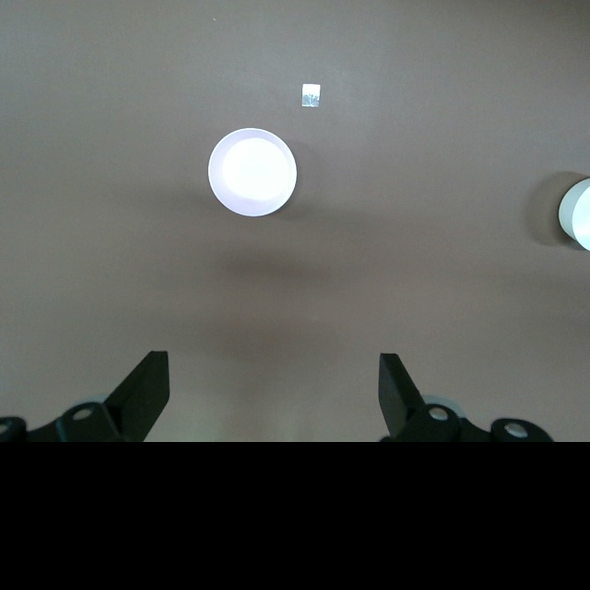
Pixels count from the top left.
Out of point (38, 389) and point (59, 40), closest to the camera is point (59, 40).
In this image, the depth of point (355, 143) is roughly 522 mm.
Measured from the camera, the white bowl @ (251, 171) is 525 mm away.
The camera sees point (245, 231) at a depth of 554 mm.
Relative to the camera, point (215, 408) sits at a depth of 628 mm.
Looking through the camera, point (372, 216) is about 551 mm away.
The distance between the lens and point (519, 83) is 503 mm.
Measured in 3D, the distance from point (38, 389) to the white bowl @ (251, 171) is 536 mm.
